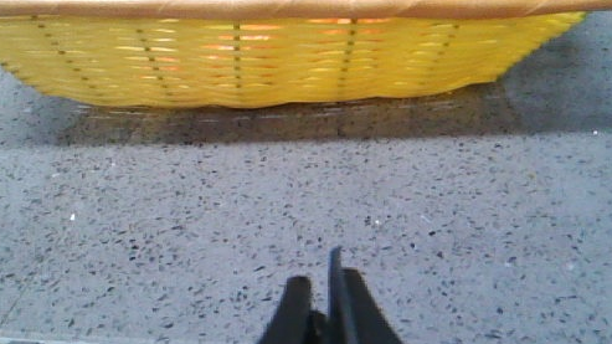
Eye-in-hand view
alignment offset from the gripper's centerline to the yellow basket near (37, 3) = left: 11 cm, up: 4 cm
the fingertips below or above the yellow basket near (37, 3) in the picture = below
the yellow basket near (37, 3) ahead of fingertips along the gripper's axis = 15 cm
